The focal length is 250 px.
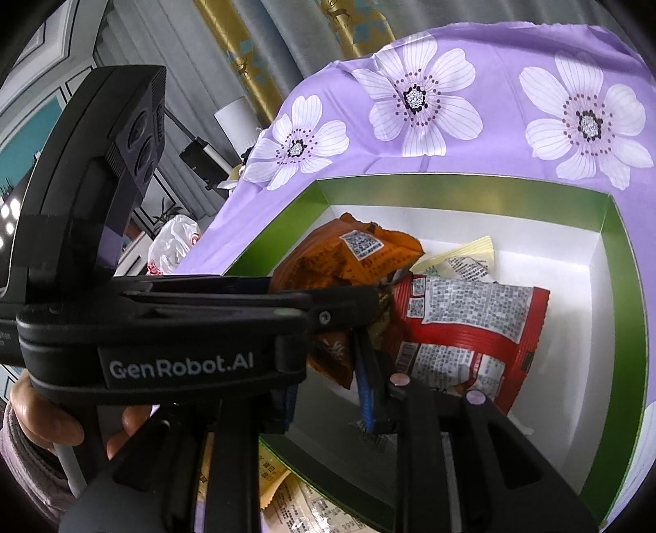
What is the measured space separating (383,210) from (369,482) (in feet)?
0.71

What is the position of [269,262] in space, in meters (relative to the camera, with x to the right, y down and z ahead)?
(-0.054, -0.005, 0.223)

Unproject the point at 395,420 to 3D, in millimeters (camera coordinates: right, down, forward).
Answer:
(20, 46, 64)

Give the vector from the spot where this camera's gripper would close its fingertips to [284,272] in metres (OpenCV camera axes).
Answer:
(-0.022, -0.034, -0.016)

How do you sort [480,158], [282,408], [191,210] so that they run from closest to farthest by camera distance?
1. [282,408]
2. [480,158]
3. [191,210]

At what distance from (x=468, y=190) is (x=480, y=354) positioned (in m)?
0.12

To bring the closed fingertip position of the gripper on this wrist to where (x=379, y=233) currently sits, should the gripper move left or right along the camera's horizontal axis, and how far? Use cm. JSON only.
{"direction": "right", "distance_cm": 2.3}

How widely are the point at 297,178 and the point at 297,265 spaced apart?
0.38m

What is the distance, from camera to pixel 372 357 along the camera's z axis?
90mm

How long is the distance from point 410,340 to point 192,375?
10.0cm

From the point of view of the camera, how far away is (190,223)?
0.70 m

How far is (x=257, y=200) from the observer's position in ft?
1.49

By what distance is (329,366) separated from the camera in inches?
4.30

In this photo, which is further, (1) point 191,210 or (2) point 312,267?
(1) point 191,210

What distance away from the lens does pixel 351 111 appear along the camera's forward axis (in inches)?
16.38

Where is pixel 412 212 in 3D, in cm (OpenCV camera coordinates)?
(7.2, -4.8, 20.6)

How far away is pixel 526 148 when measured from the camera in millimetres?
251

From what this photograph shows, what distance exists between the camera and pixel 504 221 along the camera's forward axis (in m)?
0.15

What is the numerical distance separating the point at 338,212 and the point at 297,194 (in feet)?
0.52

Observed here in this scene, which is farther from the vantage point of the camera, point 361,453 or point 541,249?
point 541,249

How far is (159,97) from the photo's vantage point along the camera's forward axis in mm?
64

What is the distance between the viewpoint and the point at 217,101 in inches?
40.08

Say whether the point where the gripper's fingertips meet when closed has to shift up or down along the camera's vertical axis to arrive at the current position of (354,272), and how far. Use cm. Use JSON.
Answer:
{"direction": "up", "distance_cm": 3.5}

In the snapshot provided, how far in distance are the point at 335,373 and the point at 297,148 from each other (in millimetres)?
524

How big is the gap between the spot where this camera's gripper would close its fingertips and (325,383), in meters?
0.06

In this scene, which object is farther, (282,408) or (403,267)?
(403,267)

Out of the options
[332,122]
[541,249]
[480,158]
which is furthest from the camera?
[332,122]
